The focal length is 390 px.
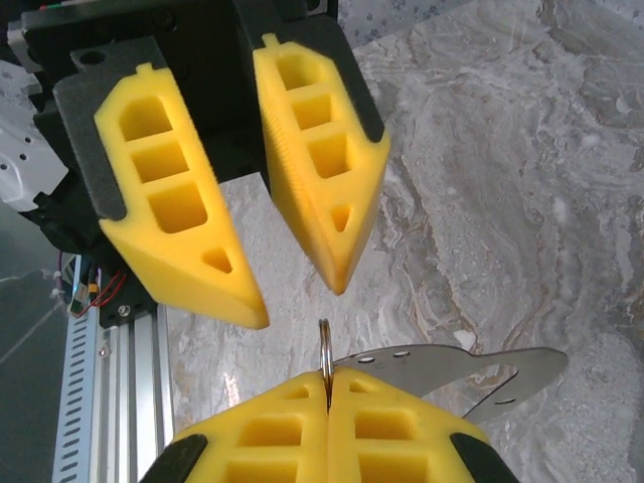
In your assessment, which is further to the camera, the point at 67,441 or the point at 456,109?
the point at 456,109

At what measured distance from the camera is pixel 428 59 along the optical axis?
60.9cm

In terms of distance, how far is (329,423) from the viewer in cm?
6.7

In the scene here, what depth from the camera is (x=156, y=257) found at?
82mm

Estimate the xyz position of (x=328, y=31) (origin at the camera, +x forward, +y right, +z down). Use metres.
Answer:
(0.106, 0.001, -0.057)

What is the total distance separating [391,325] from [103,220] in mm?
338

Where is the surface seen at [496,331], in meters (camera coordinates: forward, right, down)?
(0.361, 0.160, 0.083)

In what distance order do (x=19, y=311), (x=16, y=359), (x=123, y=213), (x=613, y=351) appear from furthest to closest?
(x=19, y=311) > (x=16, y=359) > (x=613, y=351) > (x=123, y=213)

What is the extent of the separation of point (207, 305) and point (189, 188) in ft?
0.089

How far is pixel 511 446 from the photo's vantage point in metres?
0.310

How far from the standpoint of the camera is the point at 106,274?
493 mm

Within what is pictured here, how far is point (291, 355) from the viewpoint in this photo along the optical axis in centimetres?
39.5

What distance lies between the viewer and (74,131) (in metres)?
0.086

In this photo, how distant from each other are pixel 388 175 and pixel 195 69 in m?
0.397

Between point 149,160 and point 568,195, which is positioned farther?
point 568,195

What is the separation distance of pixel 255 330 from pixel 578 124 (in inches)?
17.83

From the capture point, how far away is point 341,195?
0.093 meters

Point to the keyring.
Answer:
(324,342)
